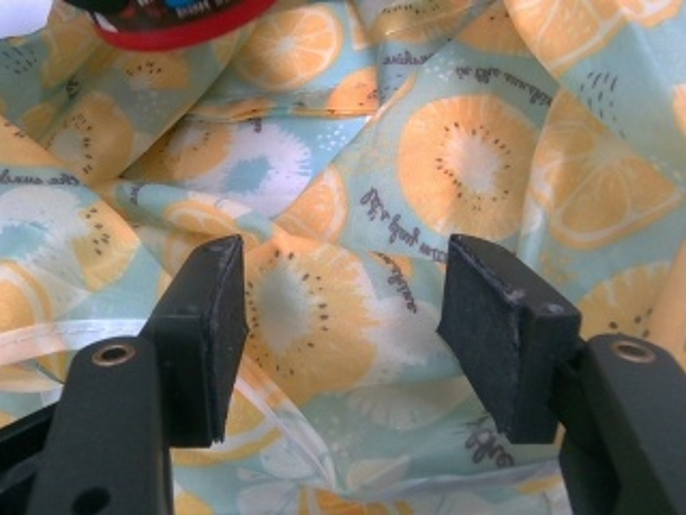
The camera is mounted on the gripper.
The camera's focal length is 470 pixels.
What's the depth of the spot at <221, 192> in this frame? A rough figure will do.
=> 7 inches
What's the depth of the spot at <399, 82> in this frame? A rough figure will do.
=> 6 inches
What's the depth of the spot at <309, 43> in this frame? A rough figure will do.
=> 8 inches
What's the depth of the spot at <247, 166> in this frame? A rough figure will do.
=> 7 inches
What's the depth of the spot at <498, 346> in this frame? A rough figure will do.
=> 3 inches
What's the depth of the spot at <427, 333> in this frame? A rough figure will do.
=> 4 inches
